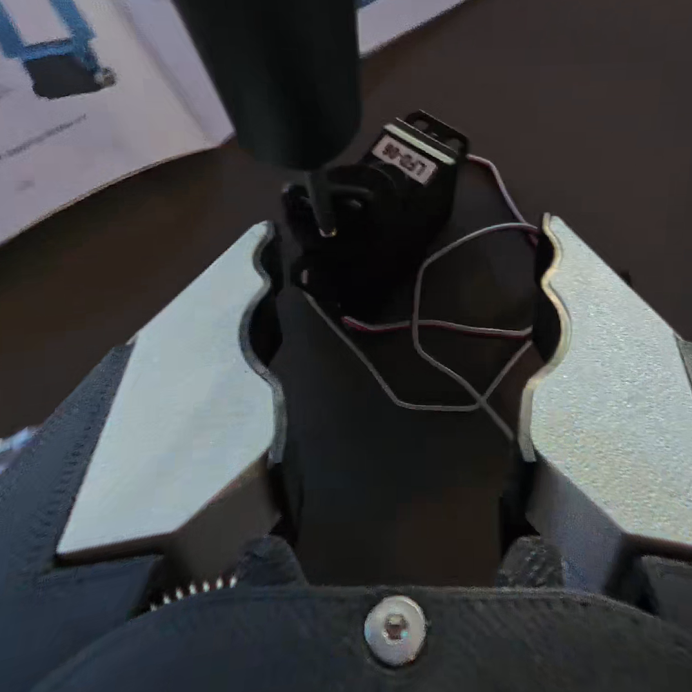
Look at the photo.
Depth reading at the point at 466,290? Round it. 15 centimeters
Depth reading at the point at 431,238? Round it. 14 centimeters
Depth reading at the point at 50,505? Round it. 7 centimeters
